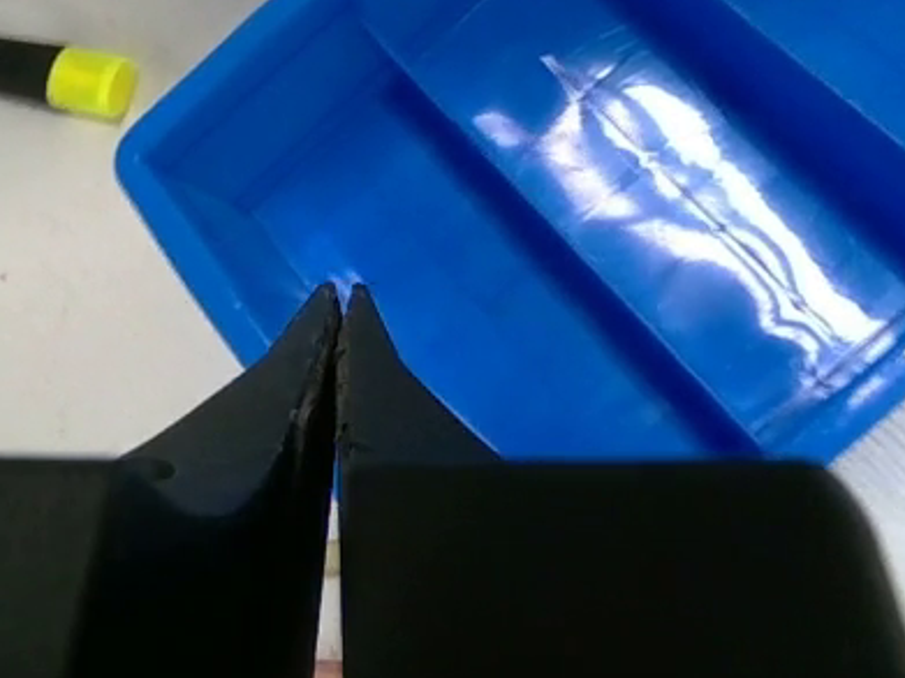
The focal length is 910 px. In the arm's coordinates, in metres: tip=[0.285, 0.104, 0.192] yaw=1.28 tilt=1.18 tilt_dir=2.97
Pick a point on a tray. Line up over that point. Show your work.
Tray: pixel (695, 100)
Where the gripper would land: (507, 388)
Error right in the image ~ 0.070 m
Error up in the image ~ 0.098 m
Image right, in the arm's axes = (cos(yaw), sin(yaw)) = (cos(1.28), sin(1.28)) = (0.287, 0.958)
Image up, in the arm's axes = (-sin(yaw), cos(yaw)) = (-0.958, 0.287)
Move = error right * image right + error up * image up = 0.070 * (0.287, 0.958) + 0.098 * (-0.958, 0.287) = (-0.074, 0.095) m
New position = tip + move = (0.285, 0.104) + (-0.074, 0.095) = (0.211, 0.199) m
Distance to move = sqrt((-0.074)**2 + 0.095**2) = 0.120 m
Already lined up (within 0.02 m)? 0.120 >= 0.02, so no
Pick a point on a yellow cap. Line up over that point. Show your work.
Yellow cap: pixel (89, 82)
Where the gripper would land: (507, 388)
Error right in the image ~ -0.170 m
Error up in the image ~ 0.129 m
Image right, in the arm's axes = (cos(yaw), sin(yaw)) = (cos(1.28), sin(1.28)) = (0.287, 0.958)
Image up, in the arm's axes = (-sin(yaw), cos(yaw)) = (-0.958, 0.287)
Move = error right * image right + error up * image up = -0.170 * (0.287, 0.958) + 0.129 * (-0.958, 0.287) = (-0.172, -0.126) m
New position = tip + move = (0.285, 0.104) + (-0.172, -0.126) = (0.113, -0.022) m
Distance to move = sqrt((-0.172)**2 + (-0.126)**2) = 0.213 m
Already lined up (within 0.02 m)? 0.213 >= 0.02, so no
